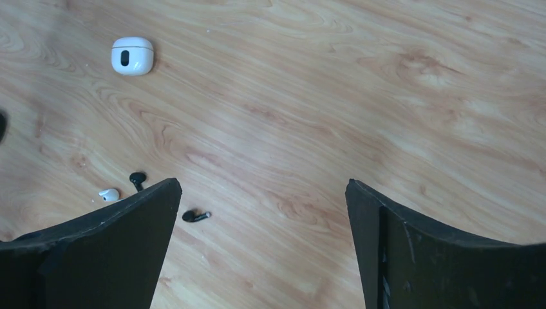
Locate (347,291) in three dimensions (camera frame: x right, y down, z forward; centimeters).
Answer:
(8.1, 14.5, 28.7)

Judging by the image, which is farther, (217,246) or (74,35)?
(74,35)

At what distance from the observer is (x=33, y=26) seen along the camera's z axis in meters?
0.397

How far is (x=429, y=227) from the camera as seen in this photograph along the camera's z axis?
0.259 ft

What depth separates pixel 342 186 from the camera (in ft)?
0.949

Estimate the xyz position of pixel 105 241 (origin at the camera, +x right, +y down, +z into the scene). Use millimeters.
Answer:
(-51, 28, 85)

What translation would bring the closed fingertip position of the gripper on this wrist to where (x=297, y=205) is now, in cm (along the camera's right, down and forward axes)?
(3.6, 3.9, 15.2)

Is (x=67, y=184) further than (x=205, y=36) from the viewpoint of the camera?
Yes

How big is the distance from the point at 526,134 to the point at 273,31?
0.266 metres

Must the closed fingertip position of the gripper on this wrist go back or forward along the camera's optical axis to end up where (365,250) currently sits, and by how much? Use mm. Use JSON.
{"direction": "back", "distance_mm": 36}

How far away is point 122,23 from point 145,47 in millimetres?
70

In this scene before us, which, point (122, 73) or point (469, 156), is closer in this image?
point (469, 156)

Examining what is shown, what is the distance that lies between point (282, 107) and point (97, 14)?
0.289 meters

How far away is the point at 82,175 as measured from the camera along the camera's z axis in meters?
0.374

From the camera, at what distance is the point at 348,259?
287 millimetres

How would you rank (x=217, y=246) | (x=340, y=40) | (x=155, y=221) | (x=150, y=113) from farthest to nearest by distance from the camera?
(x=150, y=113) → (x=217, y=246) → (x=340, y=40) → (x=155, y=221)

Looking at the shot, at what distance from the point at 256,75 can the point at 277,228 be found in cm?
17.3

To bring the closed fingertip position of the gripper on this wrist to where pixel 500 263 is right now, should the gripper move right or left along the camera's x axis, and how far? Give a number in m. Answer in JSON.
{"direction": "right", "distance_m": 0.045}

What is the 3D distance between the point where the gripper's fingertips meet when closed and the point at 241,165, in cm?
17.0

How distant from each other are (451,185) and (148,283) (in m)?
0.272

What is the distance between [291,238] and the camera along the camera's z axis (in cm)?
30.2

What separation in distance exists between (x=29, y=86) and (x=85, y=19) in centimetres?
13.1

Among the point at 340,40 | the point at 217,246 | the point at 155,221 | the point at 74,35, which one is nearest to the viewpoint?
the point at 155,221

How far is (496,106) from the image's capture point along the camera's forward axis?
0.255 m

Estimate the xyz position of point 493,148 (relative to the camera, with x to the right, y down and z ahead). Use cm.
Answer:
(20.9, -0.4, 25.6)

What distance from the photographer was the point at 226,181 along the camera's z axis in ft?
1.055

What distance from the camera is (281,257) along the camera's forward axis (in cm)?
30.5
